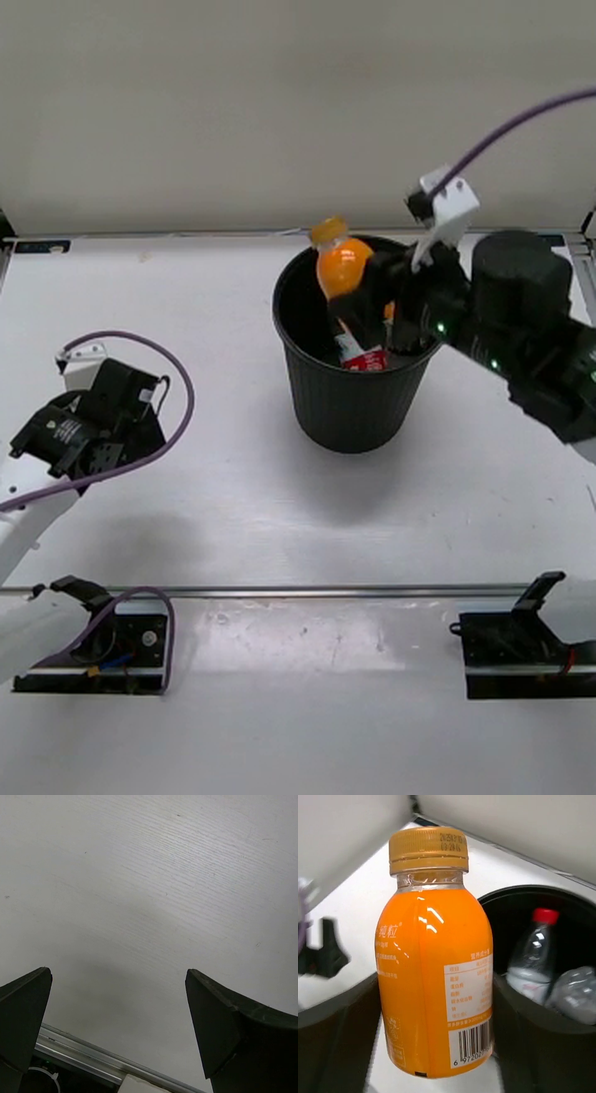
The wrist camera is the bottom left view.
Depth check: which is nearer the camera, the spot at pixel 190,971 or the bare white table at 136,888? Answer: the spot at pixel 190,971
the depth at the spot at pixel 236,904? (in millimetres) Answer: approximately 288 millimetres
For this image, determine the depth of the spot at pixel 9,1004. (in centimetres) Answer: approximately 9 centimetres
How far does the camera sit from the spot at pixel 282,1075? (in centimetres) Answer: approximately 6 centimetres
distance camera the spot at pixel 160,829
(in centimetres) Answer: approximately 27 centimetres
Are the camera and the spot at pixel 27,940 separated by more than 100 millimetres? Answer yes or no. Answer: yes
